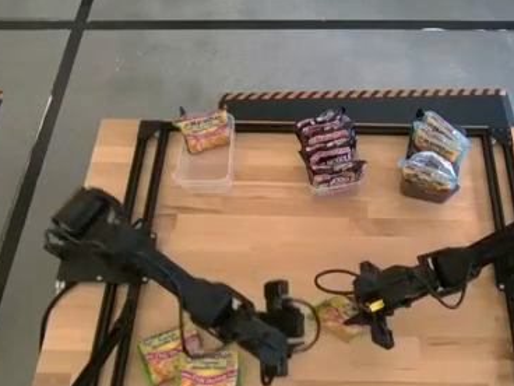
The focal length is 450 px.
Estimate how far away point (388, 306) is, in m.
0.868
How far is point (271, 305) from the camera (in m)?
0.874
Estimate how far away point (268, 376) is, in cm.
82.2
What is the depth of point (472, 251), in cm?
77.4
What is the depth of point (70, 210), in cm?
66.7
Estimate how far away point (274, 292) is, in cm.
87.0
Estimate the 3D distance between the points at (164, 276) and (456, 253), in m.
0.498
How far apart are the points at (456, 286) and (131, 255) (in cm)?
54.9
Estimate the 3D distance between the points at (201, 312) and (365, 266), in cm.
36.3
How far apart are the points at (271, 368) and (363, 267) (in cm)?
27.3
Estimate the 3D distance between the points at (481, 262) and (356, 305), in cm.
28.6
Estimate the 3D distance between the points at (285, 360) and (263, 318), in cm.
9.2
